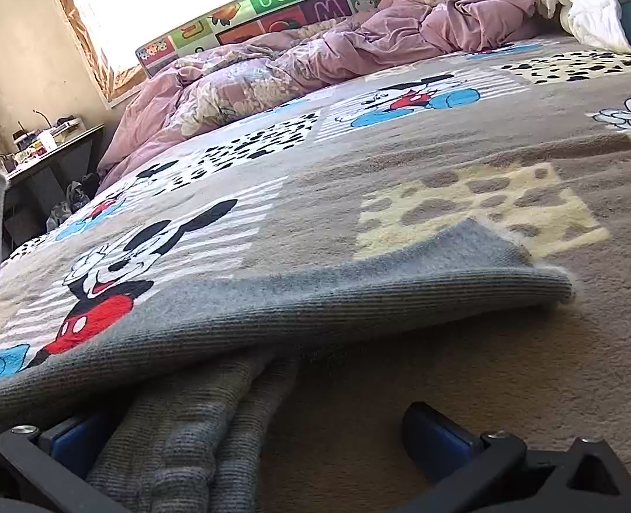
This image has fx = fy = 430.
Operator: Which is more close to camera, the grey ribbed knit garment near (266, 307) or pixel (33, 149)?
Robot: the grey ribbed knit garment near (266, 307)
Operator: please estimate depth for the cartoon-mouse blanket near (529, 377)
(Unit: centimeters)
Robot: about 13.2 centimeters
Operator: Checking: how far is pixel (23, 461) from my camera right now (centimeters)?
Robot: about 6.1 centimeters
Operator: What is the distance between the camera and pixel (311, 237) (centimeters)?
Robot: about 29.1 centimeters
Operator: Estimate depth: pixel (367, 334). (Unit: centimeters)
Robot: about 14.3 centimeters
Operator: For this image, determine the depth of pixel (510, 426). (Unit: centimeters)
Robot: about 11.8 centimeters
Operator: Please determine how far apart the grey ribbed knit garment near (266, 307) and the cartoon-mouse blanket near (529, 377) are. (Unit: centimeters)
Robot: about 9.2 centimeters
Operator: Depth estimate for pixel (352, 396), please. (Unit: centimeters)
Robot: about 15.3 centimeters
